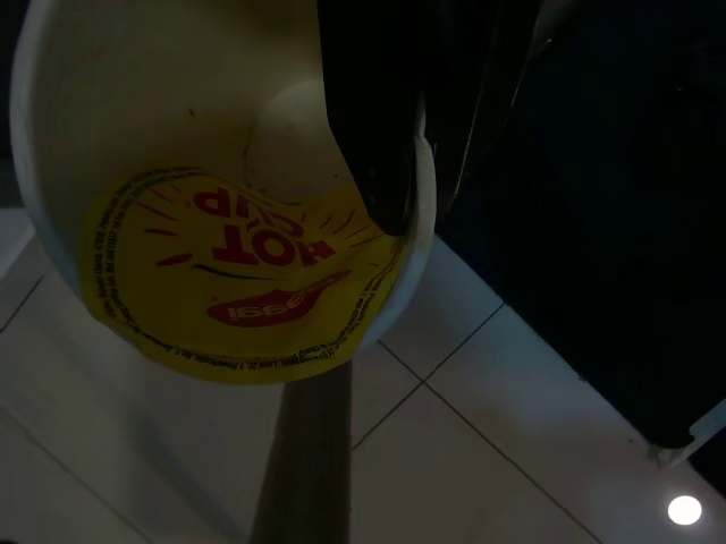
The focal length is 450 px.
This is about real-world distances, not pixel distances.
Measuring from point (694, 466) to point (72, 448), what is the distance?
1083 millimetres

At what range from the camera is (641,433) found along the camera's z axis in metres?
0.699

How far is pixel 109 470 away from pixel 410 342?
0.632 m

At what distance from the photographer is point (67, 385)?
0.838m

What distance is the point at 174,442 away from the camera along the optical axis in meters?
0.835

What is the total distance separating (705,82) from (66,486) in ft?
4.125

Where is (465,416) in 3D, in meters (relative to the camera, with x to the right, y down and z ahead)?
(0.168, 0.224, 0.736)

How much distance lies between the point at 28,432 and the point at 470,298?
861mm

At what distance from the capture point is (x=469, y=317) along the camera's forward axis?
2.311 feet

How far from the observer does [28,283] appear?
2.629 ft

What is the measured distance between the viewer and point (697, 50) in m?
0.599

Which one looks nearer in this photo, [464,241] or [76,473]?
[464,241]

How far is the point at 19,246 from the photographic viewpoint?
2.230ft

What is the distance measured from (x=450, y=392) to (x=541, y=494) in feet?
0.759

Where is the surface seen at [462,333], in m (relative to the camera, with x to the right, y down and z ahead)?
(0.156, 0.085, 0.711)

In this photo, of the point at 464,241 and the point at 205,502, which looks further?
the point at 205,502

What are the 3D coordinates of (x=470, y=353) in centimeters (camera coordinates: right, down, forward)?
(17.0, 11.6, 71.5)

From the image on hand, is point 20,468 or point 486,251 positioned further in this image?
point 20,468

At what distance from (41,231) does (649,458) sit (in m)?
0.852

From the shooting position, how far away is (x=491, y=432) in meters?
0.735

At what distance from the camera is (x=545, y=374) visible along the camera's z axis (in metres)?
0.704
